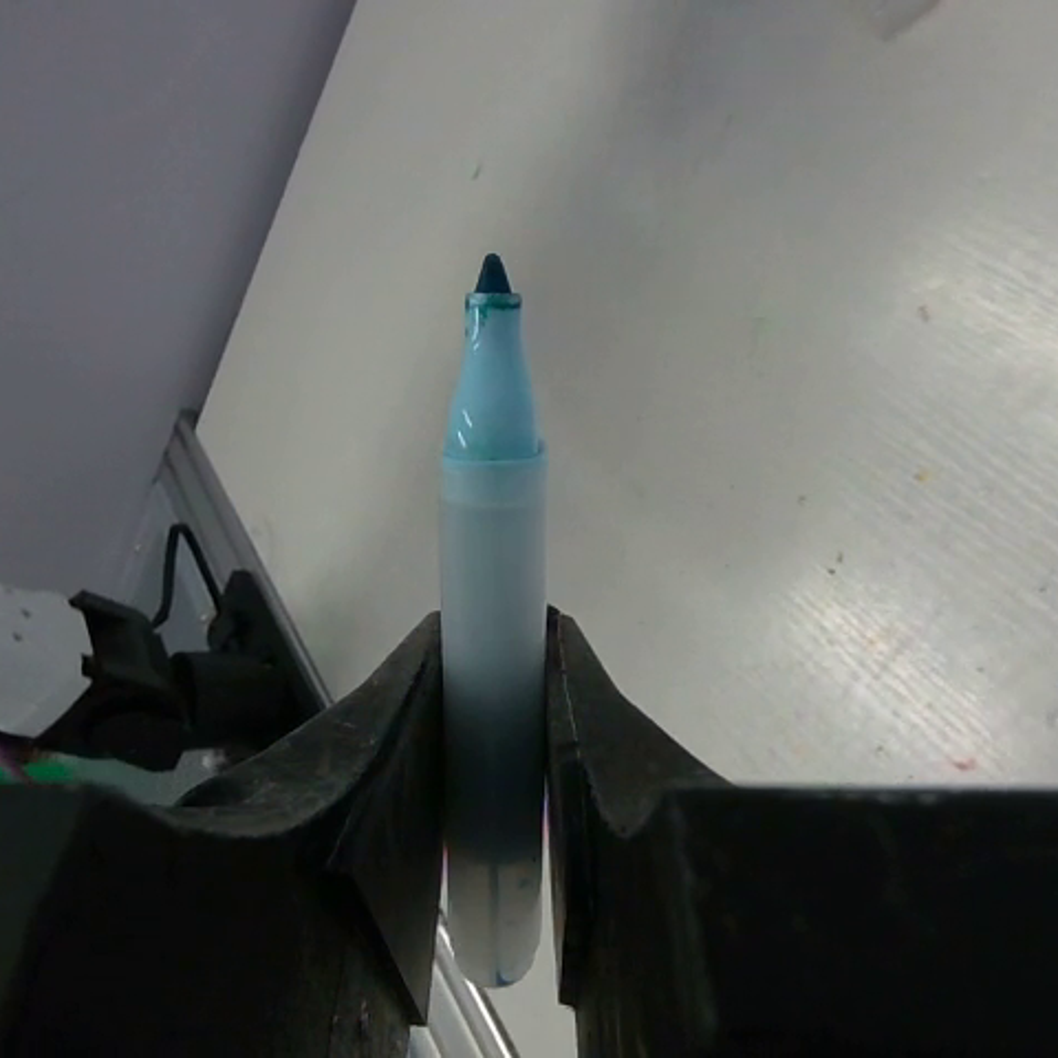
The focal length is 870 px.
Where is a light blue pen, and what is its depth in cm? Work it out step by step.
Location: (497, 463)
Endpoints: (441, 620), (545, 620)
Span in the image = 545 - 441 = 104 px
Physical span ~ 1.4 cm
Distance from the camera = focal length * physical span / span in the image = 870 * 1.4 / 104 = 11.7 cm
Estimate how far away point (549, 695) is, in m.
0.106
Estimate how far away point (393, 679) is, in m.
0.109
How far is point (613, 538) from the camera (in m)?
0.383
